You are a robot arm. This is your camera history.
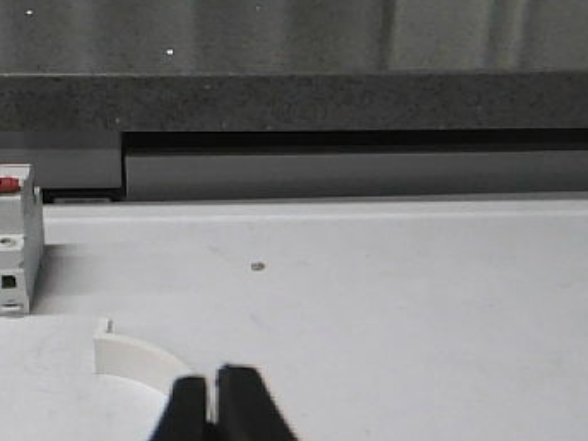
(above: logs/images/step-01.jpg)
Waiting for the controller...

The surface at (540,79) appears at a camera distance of 55.1 centimetres.
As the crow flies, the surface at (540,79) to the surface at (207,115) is 21.1 centimetres.
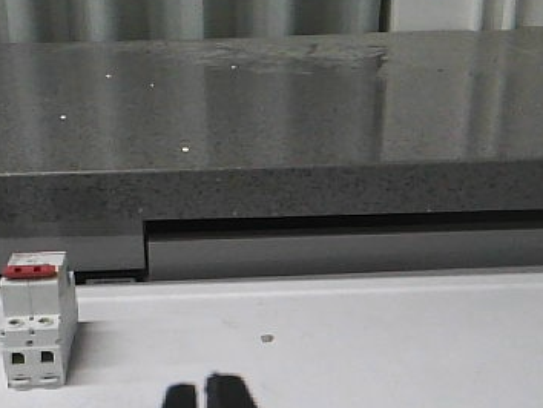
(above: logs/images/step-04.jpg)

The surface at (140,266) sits 57.3 centimetres from the camera.
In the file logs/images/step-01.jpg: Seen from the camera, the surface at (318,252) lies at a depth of 52.5 centimetres.
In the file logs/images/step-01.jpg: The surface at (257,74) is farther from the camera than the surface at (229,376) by 41.6 centimetres.
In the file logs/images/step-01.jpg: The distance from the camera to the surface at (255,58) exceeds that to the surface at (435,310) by 7.9 centimetres.
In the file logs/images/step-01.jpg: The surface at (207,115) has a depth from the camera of 53.1 centimetres.
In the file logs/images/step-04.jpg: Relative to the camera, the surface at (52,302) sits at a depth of 44.1 centimetres.
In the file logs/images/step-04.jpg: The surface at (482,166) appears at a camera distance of 55.5 centimetres.
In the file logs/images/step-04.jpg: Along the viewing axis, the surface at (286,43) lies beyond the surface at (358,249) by 43.2 centimetres.
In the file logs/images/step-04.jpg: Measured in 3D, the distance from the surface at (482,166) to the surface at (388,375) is 17.4 centimetres.
